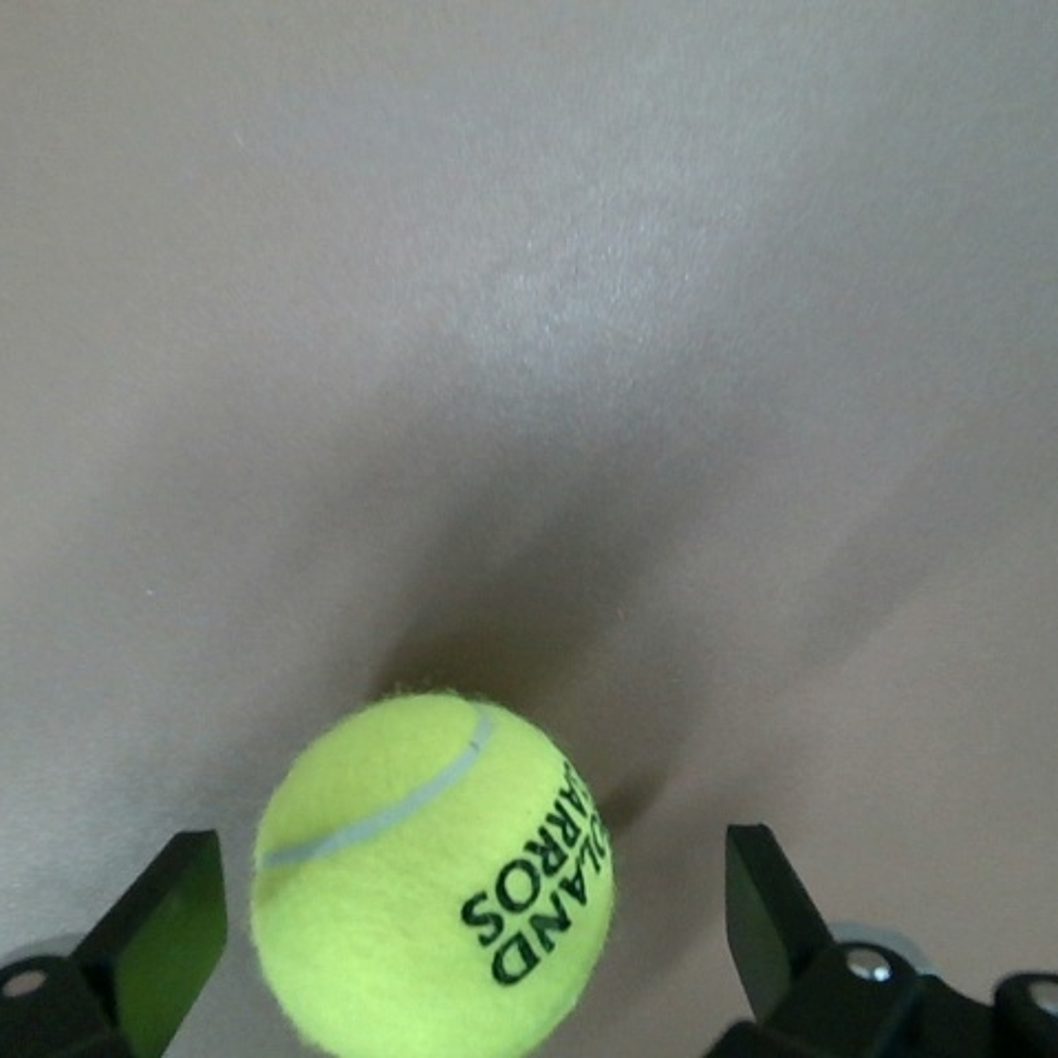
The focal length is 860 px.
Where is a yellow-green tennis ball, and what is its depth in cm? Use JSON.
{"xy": [435, 880], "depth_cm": 14.5}
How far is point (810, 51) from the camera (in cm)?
17.8
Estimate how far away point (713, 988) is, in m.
0.206
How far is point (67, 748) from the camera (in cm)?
19.2
